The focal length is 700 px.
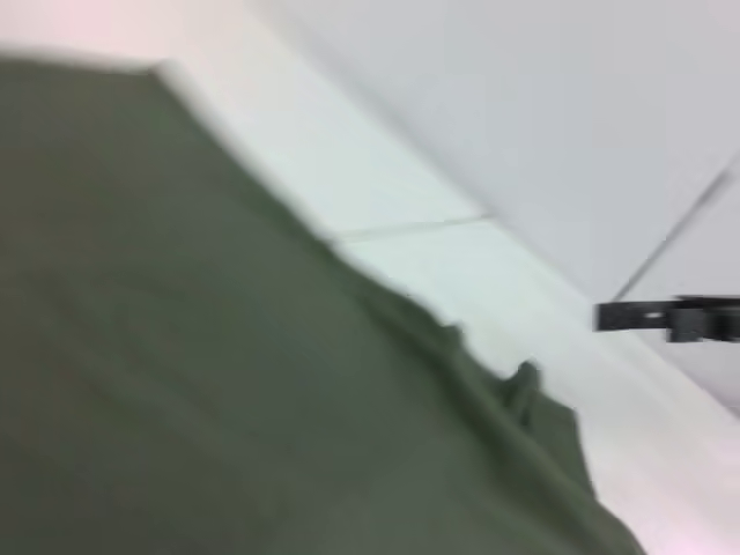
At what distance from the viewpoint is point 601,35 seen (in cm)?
81.0

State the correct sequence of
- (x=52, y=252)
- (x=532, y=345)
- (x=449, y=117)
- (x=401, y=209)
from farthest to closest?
1. (x=449, y=117)
2. (x=401, y=209)
3. (x=532, y=345)
4. (x=52, y=252)

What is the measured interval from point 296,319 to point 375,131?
511mm

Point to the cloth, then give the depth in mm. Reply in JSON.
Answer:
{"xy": [231, 382], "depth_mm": 420}

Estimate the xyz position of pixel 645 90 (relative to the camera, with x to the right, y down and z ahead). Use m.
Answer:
(0.317, -0.214, 0.795)

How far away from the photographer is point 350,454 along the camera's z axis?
0.418 meters

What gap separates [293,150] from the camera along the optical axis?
0.750 m

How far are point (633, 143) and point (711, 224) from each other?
0.409 feet

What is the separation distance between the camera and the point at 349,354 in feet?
1.638

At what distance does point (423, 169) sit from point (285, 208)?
0.345 meters

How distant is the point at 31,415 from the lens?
13.21 inches

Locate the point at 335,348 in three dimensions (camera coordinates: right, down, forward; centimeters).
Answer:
(-1.8, 4.7, 49.8)

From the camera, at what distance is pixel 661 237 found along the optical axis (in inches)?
31.97

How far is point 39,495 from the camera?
306mm

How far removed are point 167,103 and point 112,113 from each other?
7.9 cm

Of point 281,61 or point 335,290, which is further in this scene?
point 281,61

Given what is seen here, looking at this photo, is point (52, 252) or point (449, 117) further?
point (449, 117)

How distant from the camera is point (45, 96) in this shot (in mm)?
564
